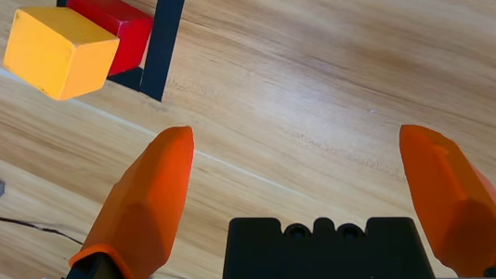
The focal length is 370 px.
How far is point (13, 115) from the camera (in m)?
0.323
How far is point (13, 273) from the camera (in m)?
0.389
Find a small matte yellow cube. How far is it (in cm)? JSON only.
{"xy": [58, 50], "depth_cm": 19.9}
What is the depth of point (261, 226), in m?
0.081
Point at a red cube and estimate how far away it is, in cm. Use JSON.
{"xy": [128, 22], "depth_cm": 23.8}
